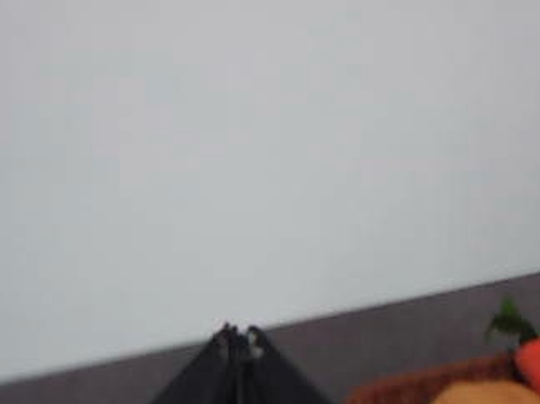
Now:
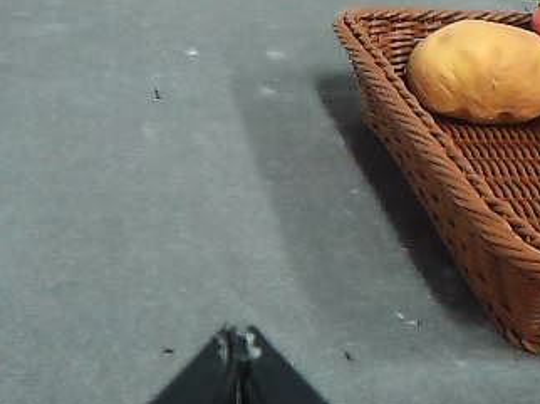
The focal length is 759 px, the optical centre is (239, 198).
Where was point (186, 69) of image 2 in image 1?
out of view
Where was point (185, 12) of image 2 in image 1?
hidden
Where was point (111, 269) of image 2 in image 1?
out of view
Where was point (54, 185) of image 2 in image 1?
out of view
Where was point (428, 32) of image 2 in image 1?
[429, 393]
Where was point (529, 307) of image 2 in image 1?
out of view
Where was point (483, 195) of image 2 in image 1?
out of view
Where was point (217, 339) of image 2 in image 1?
on the gripper
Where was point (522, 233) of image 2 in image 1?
out of view
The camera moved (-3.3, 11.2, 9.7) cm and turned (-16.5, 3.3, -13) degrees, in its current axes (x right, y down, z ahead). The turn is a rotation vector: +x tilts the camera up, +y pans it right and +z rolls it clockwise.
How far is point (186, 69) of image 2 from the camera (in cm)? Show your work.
Match in image 1: out of view, so can't triangulate
Depth ≈ 53.9 cm
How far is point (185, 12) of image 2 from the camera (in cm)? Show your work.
Match in image 1: hidden, so can't triangulate
Depth ≈ 64.7 cm
